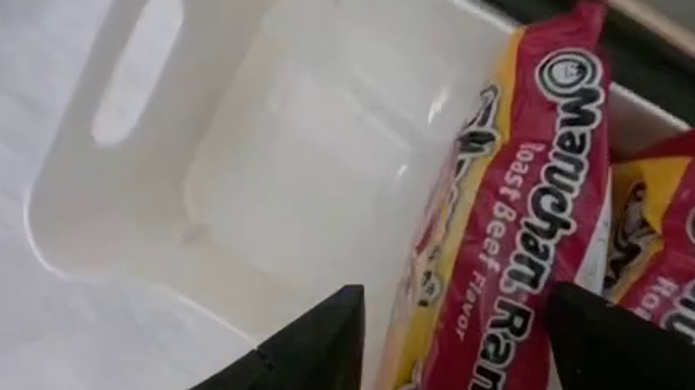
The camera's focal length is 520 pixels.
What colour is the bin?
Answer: White
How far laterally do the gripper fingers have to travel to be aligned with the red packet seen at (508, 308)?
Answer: right by 1.0 centimeters
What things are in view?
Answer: Two ramen packets, a plastic bin, and black gripper fingers
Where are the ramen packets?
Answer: In the bin, at its right side
